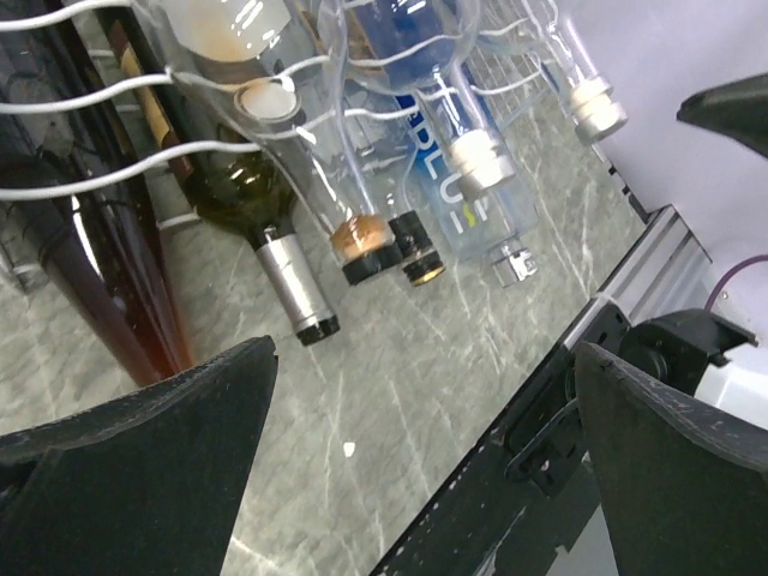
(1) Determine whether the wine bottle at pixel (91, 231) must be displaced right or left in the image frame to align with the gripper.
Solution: right
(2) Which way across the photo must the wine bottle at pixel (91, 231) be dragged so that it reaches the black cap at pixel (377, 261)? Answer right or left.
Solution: right
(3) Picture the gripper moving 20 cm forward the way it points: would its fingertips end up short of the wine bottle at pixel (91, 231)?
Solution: No.
